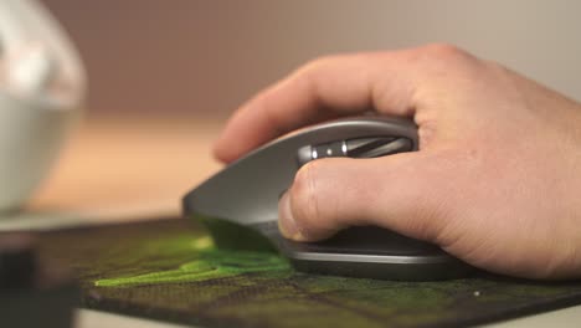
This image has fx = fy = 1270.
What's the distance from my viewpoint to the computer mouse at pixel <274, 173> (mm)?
About 542 millimetres.
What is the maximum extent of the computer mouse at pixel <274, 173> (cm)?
About 11.3 centimetres.
